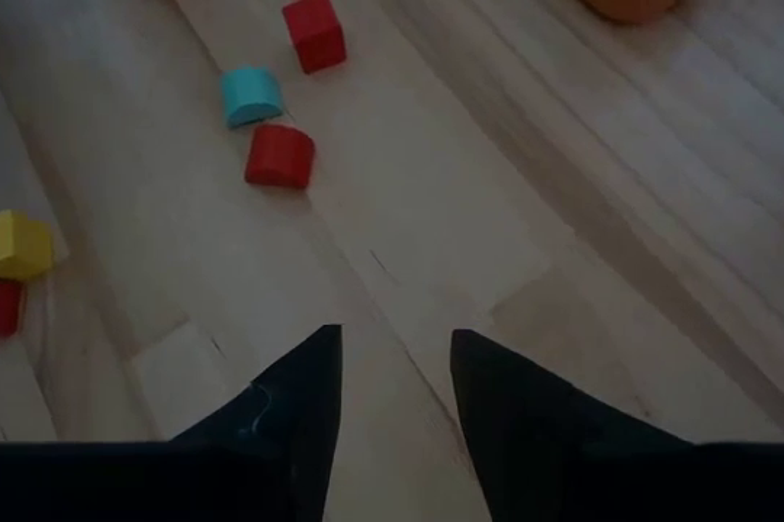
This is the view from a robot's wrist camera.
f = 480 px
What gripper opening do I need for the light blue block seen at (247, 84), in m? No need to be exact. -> The true width of the light blue block seen at (247, 84) is 0.03 m.
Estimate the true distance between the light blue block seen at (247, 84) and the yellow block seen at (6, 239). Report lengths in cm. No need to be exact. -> Going straight from the light blue block seen at (247, 84) to the yellow block seen at (6, 239) covers 16 cm.
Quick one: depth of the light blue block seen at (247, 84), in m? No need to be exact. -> The range from the camera to the light blue block seen at (247, 84) is 0.29 m.
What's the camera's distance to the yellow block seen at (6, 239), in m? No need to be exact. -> The estimated depth of the yellow block seen at (6, 239) from the camera is 0.26 m.
